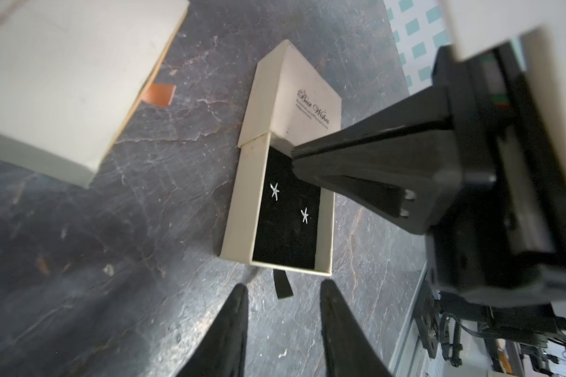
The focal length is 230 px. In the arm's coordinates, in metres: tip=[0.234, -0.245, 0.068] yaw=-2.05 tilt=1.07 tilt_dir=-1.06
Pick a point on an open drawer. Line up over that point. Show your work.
Open drawer: at (242, 216)
Where the gripper would land: (215, 285)
Offset right in the image ≈ 0.003 m
Offset up in the image ≈ 0.035 m
Image right, in the arm's axes = (cos(yaw), sin(yaw)) = (cos(-2.05), sin(-2.05)) = (-0.461, -0.887)
Image up, in the arm's axes = (-sin(yaw), cos(yaw)) = (0.887, -0.461)
Move = offset right × image right + offset up × image up = 0.003 × (-0.461, -0.887) + 0.035 × (0.887, -0.461) = (0.030, -0.019) m
Target = tip + move = (0.234, -0.245) + (0.030, -0.019) = (0.264, -0.264) m
Length of the move = √(0.030² + (-0.019)²) = 0.036 m
Lined up before the move (within 0.02 m)? 0.036 ≥ 0.02, so no
